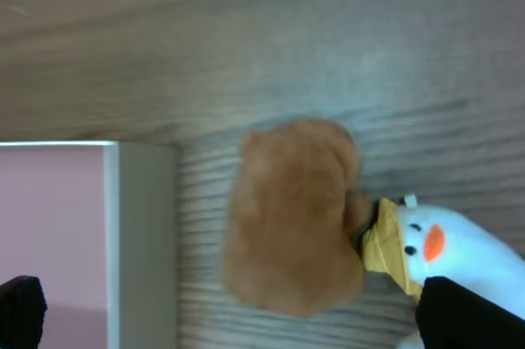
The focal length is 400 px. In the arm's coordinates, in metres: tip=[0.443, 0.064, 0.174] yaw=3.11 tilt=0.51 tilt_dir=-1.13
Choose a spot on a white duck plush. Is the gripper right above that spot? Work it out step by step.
White duck plush: pixel (473, 267)
Where the gripper would land: (278, 229)
Offset right in the image: about 0.097 m
Offset up in the image: about -0.019 m
Image right, in the arm's axes = (cos(yaw), sin(yaw)) = (cos(3.11), sin(3.11)) = (-1.000, 0.032)
Image up, in the arm's axes = (-sin(yaw), cos(yaw)) = (-0.032, -1.000)
Move = offset right * image right + offset up * image up = 0.097 * (-1.000, 0.032) + (-0.019) * (-0.032, -1.000) = (-0.096, 0.022) m
New position = tip + move = (0.443, 0.064) + (-0.096, 0.022) = (0.347, 0.086) m
Distance to move = sqrt((-0.096)^2 + 0.022^2) = 0.098 m
Lined up (within 0.02 m)? 0.098 >= 0.02, so no
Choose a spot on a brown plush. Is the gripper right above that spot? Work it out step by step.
Brown plush: pixel (292, 231)
Where the gripper would land: (278, 229)
Offset right in the image: about 0.007 m
Offset up in the image: about -0.001 m
Image right, in the arm's axes = (cos(yaw), sin(yaw)) = (cos(3.11), sin(3.11)) = (-1.000, 0.032)
Image up, in the arm's axes = (-sin(yaw), cos(yaw)) = (-0.032, -1.000)
Move = offset right * image right + offset up * image up = 0.007 * (-1.000, 0.032) + (-0.001) * (-0.032, -1.000) = (-0.007, 0.001) m
New position = tip + move = (0.443, 0.064) + (-0.007, 0.001) = (0.436, 0.065) m
Distance to move = sqrt((-0.007)^2 + 0.001^2) = 0.007 m
Lined up (within 0.02 m)? 0.007 < 0.02, so yes
